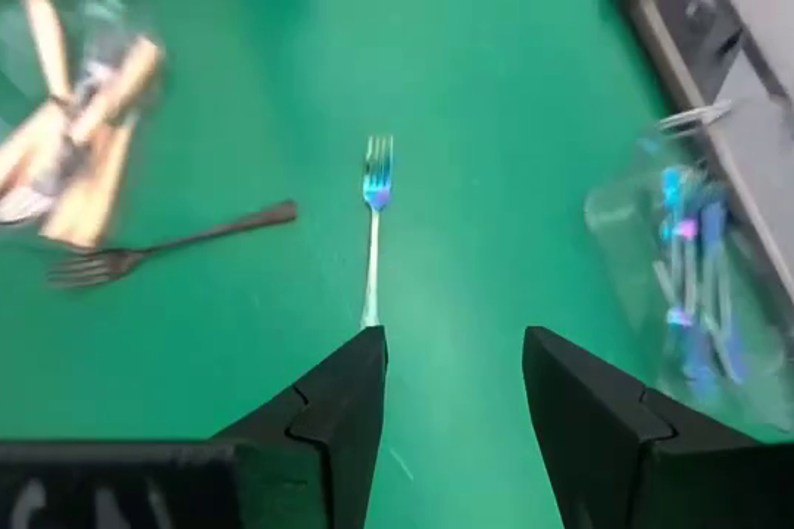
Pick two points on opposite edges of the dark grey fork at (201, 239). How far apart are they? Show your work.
Actual size ≈ 21.3 cm
Endpoints: (49, 280), (296, 215)
Size in pixels = √((296 − 49)² + (280 − 215)²) = 255 px
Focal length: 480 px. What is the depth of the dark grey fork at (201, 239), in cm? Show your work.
Distance = focal length × actual size / size in pixels = 480 × 21.3 / 255 = 40.1 cm
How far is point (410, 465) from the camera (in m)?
0.40
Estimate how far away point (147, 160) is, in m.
0.44
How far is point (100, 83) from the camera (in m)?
0.44
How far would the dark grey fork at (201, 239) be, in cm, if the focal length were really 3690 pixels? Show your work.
Distance = focal length × actual size / size in pixels = 3690 × 21.3 / 255 = 308.2 cm
